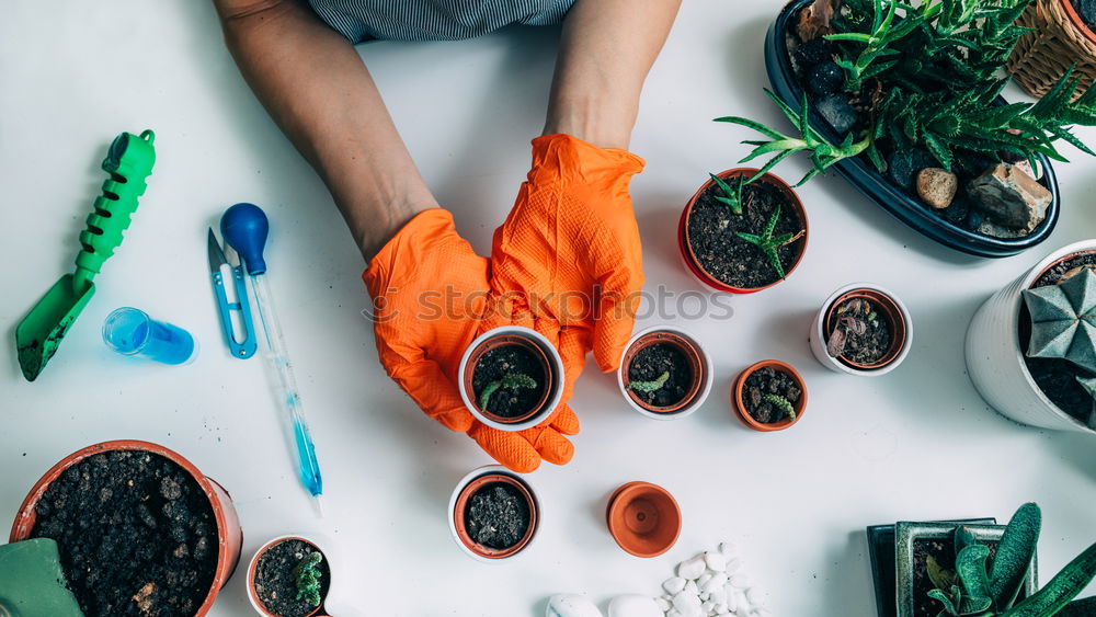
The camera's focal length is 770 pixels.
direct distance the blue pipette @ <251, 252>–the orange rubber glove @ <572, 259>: 21.8 cm.
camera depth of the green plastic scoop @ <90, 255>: 52.1 cm.
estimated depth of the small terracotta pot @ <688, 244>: 51.2 cm.
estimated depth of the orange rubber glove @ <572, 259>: 50.6 cm.
